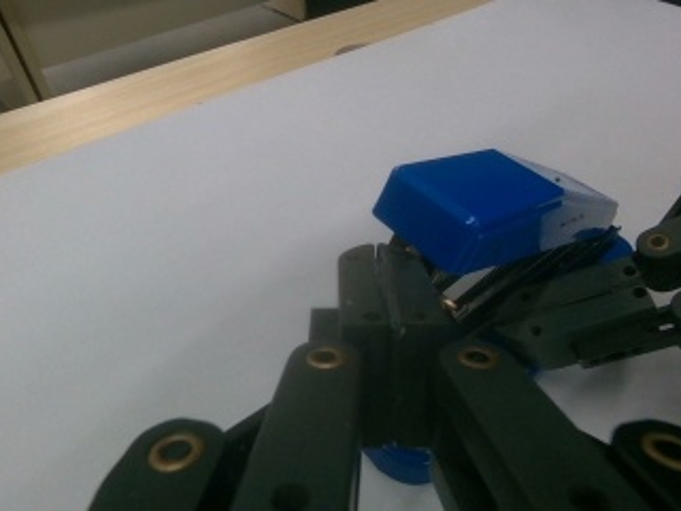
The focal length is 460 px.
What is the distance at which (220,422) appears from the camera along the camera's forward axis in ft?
0.458

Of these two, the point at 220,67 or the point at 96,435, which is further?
the point at 220,67

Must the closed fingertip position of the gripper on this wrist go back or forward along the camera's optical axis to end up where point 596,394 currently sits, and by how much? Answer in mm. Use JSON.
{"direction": "forward", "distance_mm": 38}

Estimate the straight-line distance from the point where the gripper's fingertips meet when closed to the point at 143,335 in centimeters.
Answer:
9.0

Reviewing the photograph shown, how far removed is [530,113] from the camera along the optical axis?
26.9cm

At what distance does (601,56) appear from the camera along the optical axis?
0.323 metres

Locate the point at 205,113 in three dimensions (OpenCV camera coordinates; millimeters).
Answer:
(-75, -78, 254)

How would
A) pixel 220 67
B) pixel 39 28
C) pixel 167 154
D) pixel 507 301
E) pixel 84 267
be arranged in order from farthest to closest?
pixel 39 28 → pixel 220 67 → pixel 167 154 → pixel 84 267 → pixel 507 301

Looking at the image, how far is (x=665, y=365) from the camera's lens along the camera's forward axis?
0.160 metres

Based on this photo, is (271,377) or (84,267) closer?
(271,377)

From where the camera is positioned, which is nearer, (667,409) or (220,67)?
(667,409)

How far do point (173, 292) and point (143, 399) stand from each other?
4.2 centimetres

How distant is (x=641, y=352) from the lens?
123mm

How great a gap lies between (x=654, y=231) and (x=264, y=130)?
0.186 meters

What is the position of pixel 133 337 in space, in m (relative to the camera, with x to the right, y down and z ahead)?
(-0.072, 0.028, 0.158)

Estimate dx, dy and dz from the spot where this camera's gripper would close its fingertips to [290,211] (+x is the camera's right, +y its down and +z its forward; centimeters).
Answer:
(-2.9, -2.7, 9.1)

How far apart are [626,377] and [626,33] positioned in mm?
309

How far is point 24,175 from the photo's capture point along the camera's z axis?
213 millimetres

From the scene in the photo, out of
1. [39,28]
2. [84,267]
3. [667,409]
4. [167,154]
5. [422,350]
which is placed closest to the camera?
[422,350]

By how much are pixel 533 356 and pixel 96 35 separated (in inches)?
55.98

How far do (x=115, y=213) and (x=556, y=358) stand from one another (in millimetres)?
178

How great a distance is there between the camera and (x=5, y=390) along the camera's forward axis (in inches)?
5.64

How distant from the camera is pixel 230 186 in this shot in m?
0.215

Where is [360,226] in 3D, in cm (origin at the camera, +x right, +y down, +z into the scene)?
(0.9, -1.2, 20.1)

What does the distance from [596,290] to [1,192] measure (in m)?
0.239

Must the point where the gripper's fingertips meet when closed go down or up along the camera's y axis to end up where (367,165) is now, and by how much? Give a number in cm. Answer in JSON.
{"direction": "up", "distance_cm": 5.2}

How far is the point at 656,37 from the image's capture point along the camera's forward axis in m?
0.349
